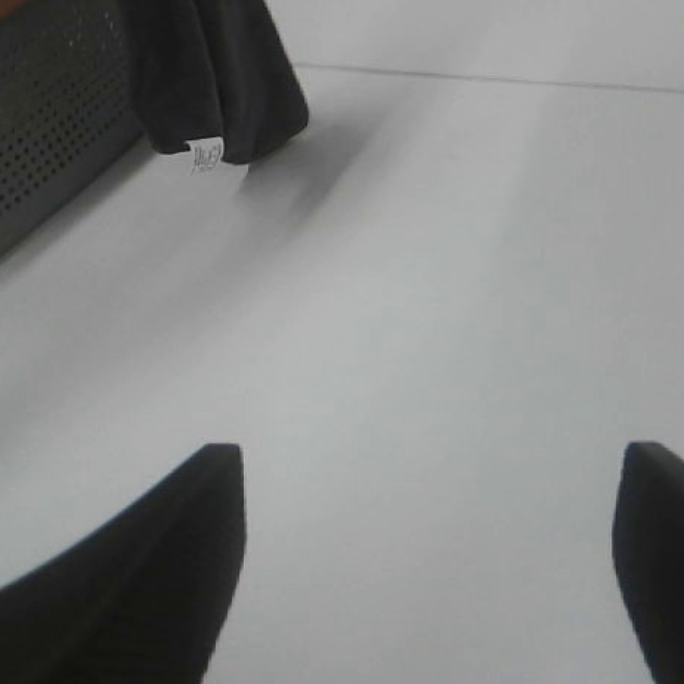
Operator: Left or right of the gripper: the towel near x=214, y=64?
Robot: left
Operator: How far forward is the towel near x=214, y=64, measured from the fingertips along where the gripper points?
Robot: ~0.425 meters
